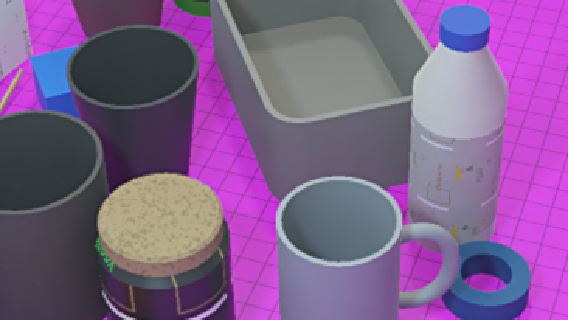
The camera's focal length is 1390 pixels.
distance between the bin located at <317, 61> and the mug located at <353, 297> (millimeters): 309
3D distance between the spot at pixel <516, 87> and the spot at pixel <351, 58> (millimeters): 126
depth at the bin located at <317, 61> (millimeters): 1063
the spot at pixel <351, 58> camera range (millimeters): 1065
